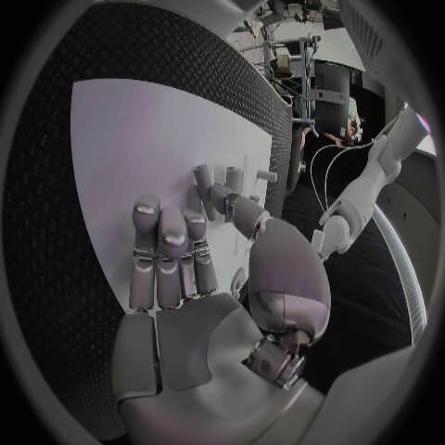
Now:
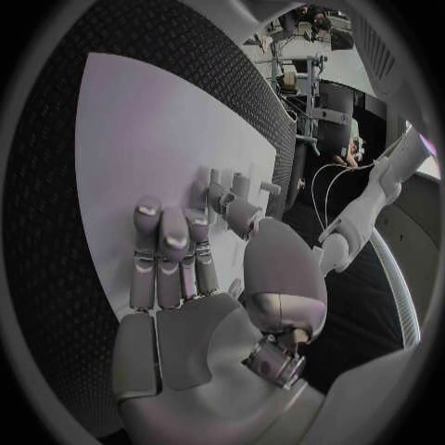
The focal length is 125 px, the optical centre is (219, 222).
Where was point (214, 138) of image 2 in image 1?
[206, 137]
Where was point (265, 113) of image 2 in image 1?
[259, 103]
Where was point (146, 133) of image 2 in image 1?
[140, 144]
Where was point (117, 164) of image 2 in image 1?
[117, 178]
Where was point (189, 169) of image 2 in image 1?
[184, 170]
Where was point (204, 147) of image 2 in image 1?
[197, 147]
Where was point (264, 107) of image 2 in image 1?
[256, 96]
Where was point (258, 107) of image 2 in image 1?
[249, 97]
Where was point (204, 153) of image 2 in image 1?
[197, 153]
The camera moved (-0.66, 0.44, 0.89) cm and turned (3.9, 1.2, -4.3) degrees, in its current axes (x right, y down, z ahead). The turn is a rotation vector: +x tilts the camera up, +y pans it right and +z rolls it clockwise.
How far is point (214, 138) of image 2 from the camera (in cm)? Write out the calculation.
In image 1: (206, 137)
Lens distortion: too large to triangulate
Depth: about 13.2 cm
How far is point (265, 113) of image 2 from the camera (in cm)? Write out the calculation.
In image 1: (259, 103)
Lens distortion: too large to triangulate
Depth: about 22.1 cm
